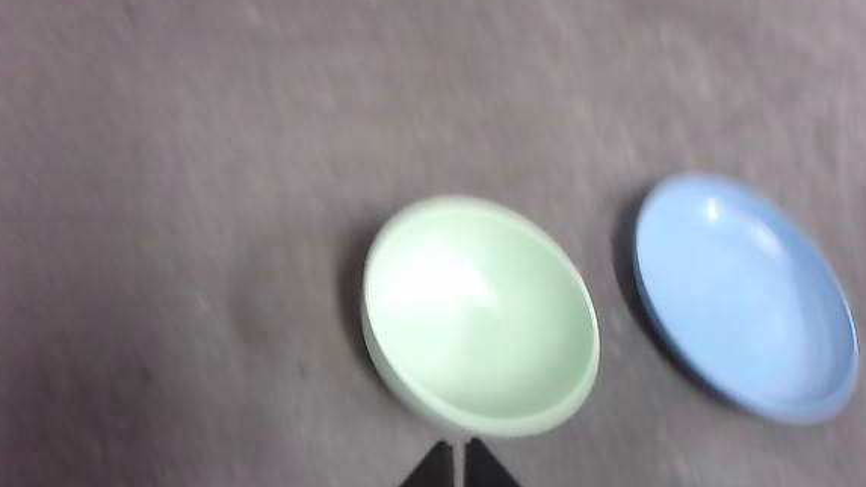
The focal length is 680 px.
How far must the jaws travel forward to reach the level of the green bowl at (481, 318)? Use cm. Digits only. 28.0
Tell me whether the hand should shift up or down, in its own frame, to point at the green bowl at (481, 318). down
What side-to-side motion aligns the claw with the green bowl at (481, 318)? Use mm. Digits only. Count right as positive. 12
